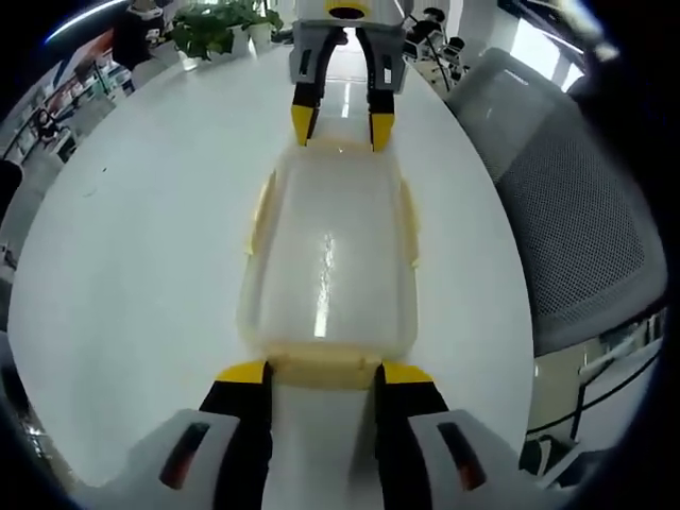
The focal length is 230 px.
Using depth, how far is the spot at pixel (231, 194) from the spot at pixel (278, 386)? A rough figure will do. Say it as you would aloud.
Six inches

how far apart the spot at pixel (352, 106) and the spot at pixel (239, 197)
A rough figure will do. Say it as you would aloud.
Eight inches

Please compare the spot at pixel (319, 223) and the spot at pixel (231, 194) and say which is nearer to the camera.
The spot at pixel (319, 223)

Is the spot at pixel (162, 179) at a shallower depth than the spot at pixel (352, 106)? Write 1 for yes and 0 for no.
1

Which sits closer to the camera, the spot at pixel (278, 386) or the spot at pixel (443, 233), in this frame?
The spot at pixel (278, 386)

